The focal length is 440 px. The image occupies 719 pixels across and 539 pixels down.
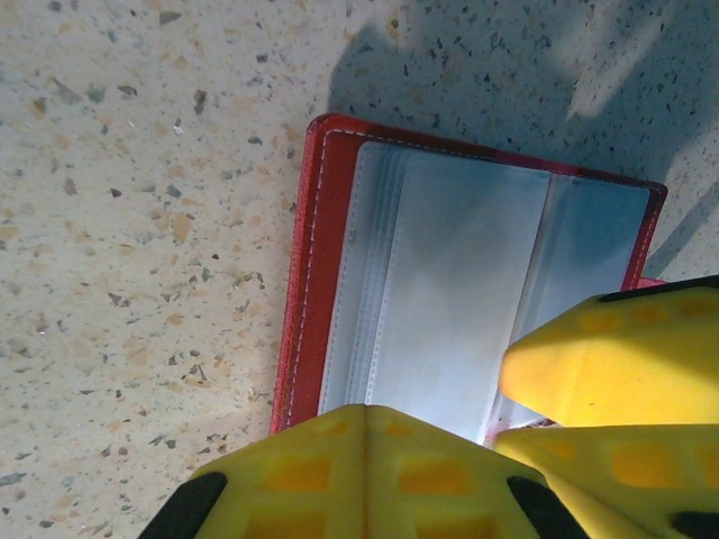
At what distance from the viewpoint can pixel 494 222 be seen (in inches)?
4.62

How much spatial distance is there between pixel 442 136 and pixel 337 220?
41 millimetres

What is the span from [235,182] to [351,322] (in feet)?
0.137

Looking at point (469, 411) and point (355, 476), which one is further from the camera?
point (469, 411)

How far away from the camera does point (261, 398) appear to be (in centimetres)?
11.0

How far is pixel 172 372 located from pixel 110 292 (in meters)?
0.023

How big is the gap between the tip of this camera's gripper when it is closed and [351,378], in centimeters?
1.9

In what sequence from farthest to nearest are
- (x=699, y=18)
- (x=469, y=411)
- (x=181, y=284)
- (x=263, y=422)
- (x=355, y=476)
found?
1. (x=699, y=18)
2. (x=469, y=411)
3. (x=263, y=422)
4. (x=181, y=284)
5. (x=355, y=476)

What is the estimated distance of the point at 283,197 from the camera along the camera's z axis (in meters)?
0.097

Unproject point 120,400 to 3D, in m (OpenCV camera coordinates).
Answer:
(-0.051, 0.028, 0.092)

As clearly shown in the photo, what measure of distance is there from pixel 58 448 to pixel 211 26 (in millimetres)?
89

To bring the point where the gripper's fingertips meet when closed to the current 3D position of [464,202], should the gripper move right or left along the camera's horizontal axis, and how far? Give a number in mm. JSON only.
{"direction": "right", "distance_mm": 25}

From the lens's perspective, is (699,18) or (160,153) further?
(699,18)

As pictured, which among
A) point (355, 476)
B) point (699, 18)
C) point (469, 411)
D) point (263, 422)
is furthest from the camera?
point (699, 18)

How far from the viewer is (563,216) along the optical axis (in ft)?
0.470

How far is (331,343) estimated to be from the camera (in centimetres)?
10.6

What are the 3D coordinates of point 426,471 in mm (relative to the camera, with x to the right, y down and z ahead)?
(11, 32, 69)

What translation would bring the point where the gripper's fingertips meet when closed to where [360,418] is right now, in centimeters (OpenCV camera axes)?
(-0.1, -0.6, -1.2)

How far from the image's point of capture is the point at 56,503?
9.1cm

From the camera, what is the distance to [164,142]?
0.082 m

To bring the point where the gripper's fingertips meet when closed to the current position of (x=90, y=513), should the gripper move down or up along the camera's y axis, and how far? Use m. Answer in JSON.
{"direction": "down", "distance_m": 0.020}

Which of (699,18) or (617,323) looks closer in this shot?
(617,323)

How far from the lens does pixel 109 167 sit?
7.8 centimetres

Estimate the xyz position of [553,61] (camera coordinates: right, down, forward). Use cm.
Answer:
(5.8, -6.2, 12.9)

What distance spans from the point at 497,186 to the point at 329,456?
0.079m

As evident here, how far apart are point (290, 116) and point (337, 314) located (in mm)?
46

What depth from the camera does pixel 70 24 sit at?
69 millimetres
